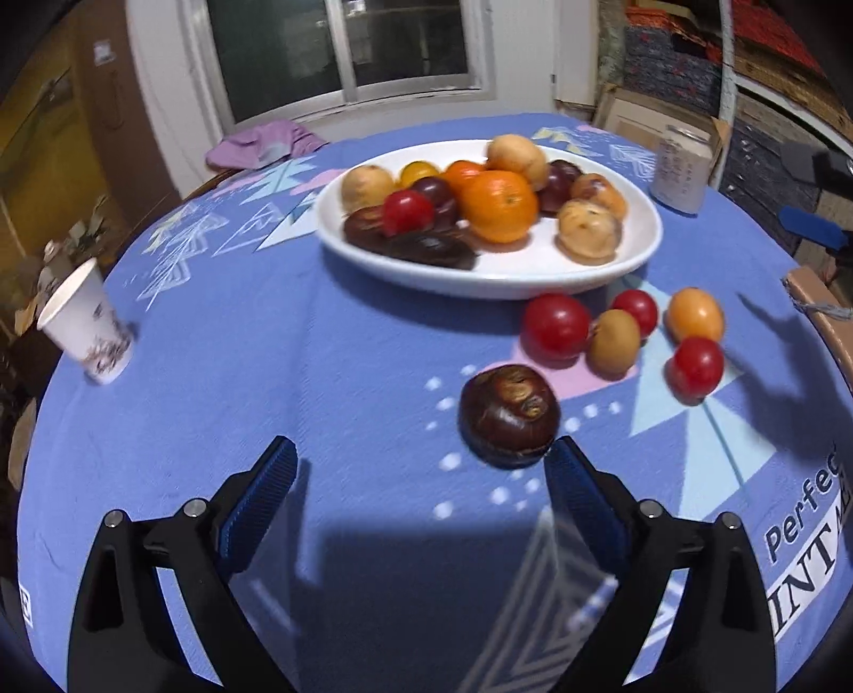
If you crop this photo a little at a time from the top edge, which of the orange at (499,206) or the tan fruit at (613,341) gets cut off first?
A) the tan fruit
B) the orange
B
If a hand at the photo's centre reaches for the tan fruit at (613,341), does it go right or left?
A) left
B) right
B
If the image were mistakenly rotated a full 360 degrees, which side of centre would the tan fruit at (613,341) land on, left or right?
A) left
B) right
B
